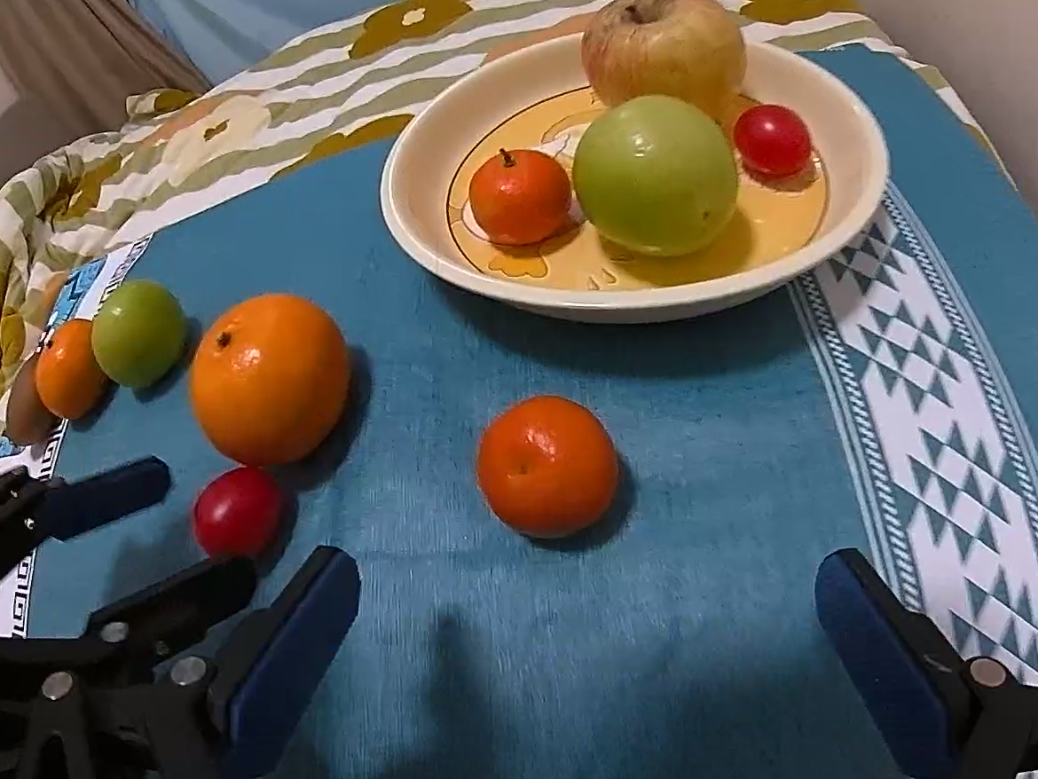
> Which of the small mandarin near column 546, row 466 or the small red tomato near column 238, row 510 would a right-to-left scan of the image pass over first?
the small mandarin
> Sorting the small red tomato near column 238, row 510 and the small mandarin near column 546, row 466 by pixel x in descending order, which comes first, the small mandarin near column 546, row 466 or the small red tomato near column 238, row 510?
the small mandarin
